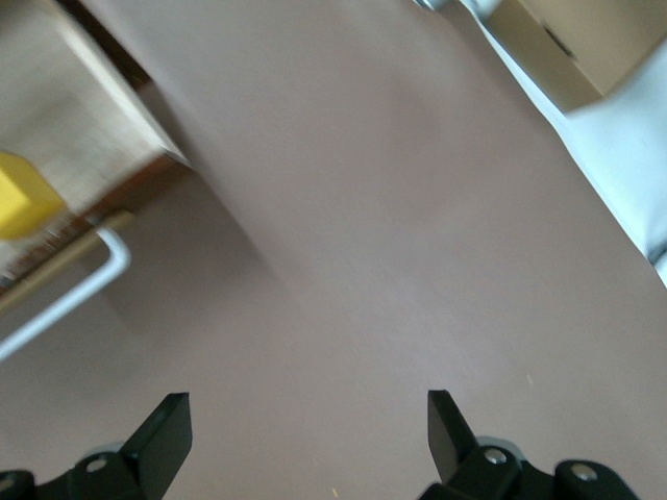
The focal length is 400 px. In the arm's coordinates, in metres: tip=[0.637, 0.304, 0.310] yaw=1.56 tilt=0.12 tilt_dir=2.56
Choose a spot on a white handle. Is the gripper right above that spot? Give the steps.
White handle: pixel (119, 260)
Spot straight below the gripper: (307, 298)
Error right in the picture ~ -0.155 m
Error up in the picture ~ 0.052 m
Picture right, in the arm's axes = (cos(yaw), sin(yaw)) = (cos(1.56), sin(1.56)) = (0.011, 1.000)
Picture up, in the arm's axes = (-sin(yaw), cos(yaw)) = (-1.000, 0.011)
Move = error right * picture right + error up * picture up = -0.155 * (0.011, 1.000) + 0.052 * (-1.000, 0.011) = (-0.054, -0.154) m
New position = tip + move = (0.637, 0.304) + (-0.054, -0.154) = (0.583, 0.150) m
Length of the move = sqrt((-0.054)**2 + (-0.154)**2) = 0.163 m
Lined up (within 0.02 m)? 0.163 >= 0.02, so no
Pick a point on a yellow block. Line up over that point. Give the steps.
Yellow block: pixel (28, 202)
Spot straight below the gripper: (307, 298)
Error right in the picture ~ -0.209 m
Error up in the picture ~ 0.098 m
Picture right, in the arm's axes = (cos(yaw), sin(yaw)) = (cos(1.56), sin(1.56)) = (0.011, 1.000)
Picture up, in the arm's axes = (-sin(yaw), cos(yaw)) = (-1.000, 0.011)
Move = error right * picture right + error up * picture up = -0.209 * (0.011, 1.000) + 0.098 * (-1.000, 0.011) = (-0.100, -0.208) m
New position = tip + move = (0.637, 0.304) + (-0.100, -0.208) = (0.537, 0.096) m
Length of the move = sqrt((-0.100)**2 + (-0.208)**2) = 0.231 m
Lined up to begin with (within 0.02 m)? 0.231 >= 0.02, so no
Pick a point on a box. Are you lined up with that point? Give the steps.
Box: pixel (579, 47)
Spot straight below the gripper: (307, 298)
Error right in the picture ~ 0.275 m
Error up in the picture ~ 0.259 m
Picture right, in the arm's axes = (cos(yaw), sin(yaw)) = (cos(1.56), sin(1.56)) = (0.011, 1.000)
Picture up, in the arm's axes = (-sin(yaw), cos(yaw)) = (-1.000, 0.011)
Move = error right * picture right + error up * picture up = 0.275 * (0.011, 1.000) + 0.259 * (-1.000, 0.011) = (-0.256, 0.278) m
New position = tip + move = (0.637, 0.304) + (-0.256, 0.278) = (0.381, 0.582) m
Length of the move = sqrt((-0.256)**2 + 0.278**2) = 0.378 m
Lined up (within 0.02 m)? 0.378 >= 0.02, so no
